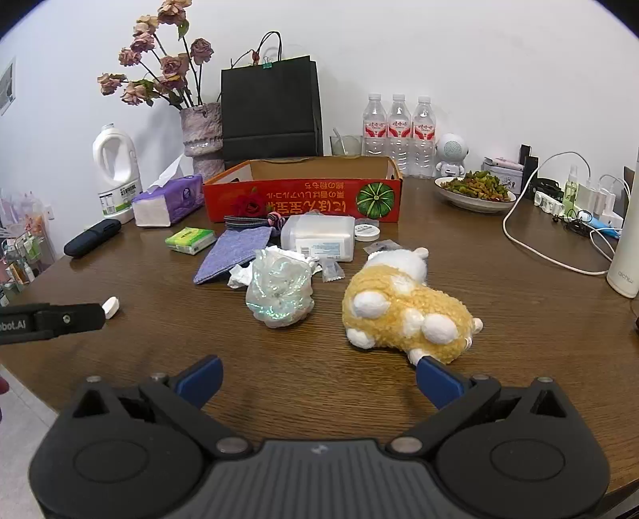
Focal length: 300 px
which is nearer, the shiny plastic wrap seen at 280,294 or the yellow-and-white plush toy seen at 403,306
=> the yellow-and-white plush toy
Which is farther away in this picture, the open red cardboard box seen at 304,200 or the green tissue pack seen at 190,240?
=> the open red cardboard box
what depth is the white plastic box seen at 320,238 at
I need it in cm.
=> 33.5 cm
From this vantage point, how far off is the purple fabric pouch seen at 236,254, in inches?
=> 12.7 in
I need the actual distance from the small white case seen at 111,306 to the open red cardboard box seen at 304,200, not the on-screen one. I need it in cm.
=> 31.7 cm
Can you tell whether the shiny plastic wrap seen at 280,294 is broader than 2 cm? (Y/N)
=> Y
